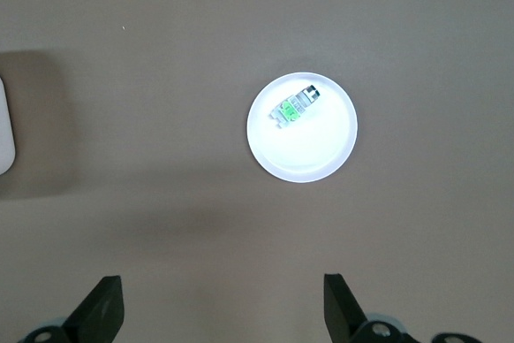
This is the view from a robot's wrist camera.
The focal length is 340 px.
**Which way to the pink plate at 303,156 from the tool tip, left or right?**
right

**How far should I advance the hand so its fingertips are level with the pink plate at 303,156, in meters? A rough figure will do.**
0.43

